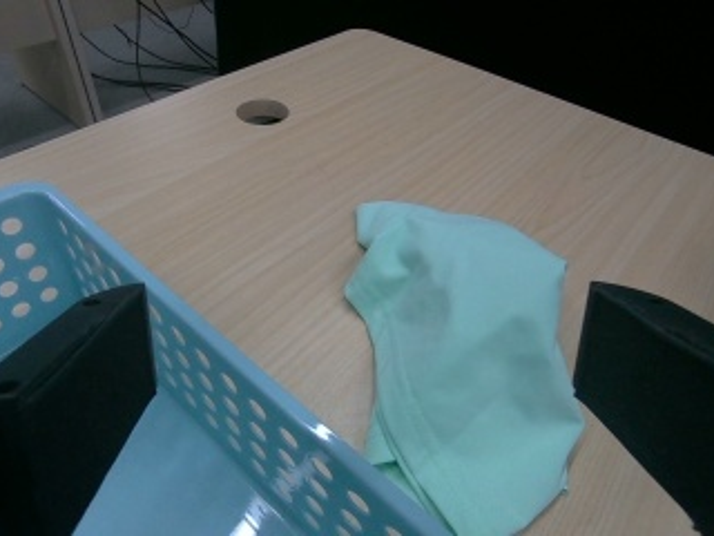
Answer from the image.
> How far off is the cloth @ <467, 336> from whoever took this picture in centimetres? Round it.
22 cm
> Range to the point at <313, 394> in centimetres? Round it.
25 cm
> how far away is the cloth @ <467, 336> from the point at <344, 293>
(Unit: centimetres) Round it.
10 cm
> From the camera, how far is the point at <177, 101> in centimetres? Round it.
45 cm
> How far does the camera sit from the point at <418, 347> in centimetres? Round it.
24 cm
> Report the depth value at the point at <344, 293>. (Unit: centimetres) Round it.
30 cm
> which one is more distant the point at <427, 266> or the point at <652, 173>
the point at <652, 173>
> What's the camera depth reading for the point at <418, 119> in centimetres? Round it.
46 cm
